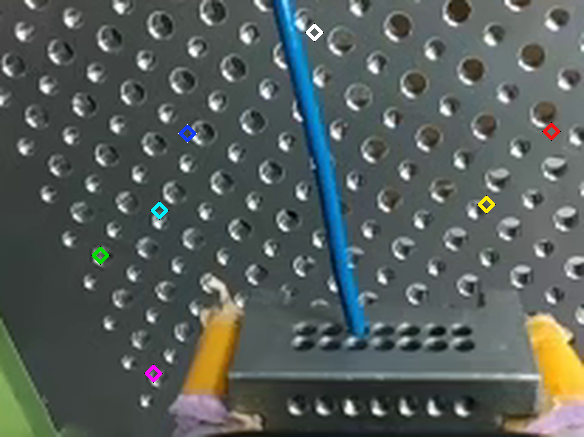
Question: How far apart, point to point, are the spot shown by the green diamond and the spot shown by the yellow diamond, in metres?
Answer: 0.153

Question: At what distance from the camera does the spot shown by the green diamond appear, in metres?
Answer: 0.342

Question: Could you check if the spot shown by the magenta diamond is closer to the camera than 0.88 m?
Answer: yes

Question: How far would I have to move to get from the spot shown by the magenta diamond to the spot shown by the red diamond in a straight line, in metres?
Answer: 0.191

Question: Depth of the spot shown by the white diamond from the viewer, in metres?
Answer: 0.278

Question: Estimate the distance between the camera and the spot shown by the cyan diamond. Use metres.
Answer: 0.323

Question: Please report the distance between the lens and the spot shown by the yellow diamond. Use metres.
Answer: 0.288

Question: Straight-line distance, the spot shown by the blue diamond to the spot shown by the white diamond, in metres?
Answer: 0.061

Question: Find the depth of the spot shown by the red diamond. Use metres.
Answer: 0.271

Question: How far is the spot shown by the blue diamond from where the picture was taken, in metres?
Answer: 0.306

